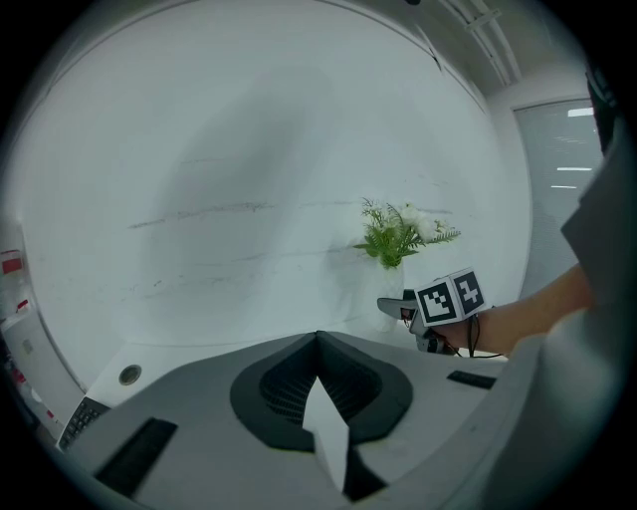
(1) Need to know if the surface at 420,345 is further from the camera than the surface at 206,351.
Solution: nope
(2) What's the distance from my viewpoint to the surface at 210,267?
Solution: 28.1 cm
(3) Is the surface at 213,152 out past 60 cm from the camera?
Solution: nope
(4) How far apart are the surface at 213,152 and the surface at 208,175 in real space, point to point?
Solution: 5.5 cm
(5) Looking at this photo, what's the depth of the surface at 386,241?
Solution: 31.9 cm
(6) What distance is the surface at 208,175 from the camera at?
Solution: 25.6 cm
(7) i need the depth for the surface at 256,124
Solution: 26.7 cm
